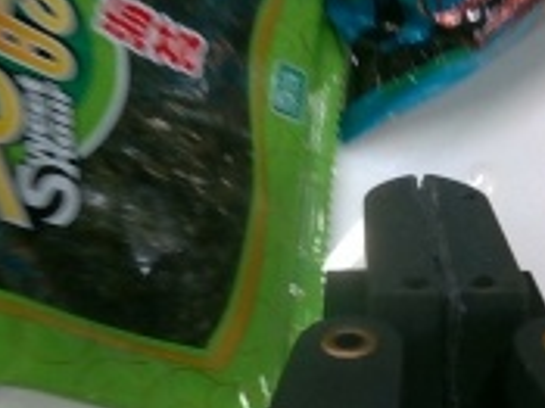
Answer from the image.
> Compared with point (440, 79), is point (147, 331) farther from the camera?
no
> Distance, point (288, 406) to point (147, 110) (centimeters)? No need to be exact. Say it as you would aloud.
eight centimetres
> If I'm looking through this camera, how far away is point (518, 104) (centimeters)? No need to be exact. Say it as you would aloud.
seventeen centimetres
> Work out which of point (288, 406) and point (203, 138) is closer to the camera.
point (288, 406)
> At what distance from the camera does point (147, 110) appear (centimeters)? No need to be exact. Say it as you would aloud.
thirteen centimetres
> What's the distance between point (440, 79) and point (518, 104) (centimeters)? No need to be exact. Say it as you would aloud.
four centimetres
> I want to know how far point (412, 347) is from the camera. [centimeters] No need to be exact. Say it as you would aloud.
eight centimetres
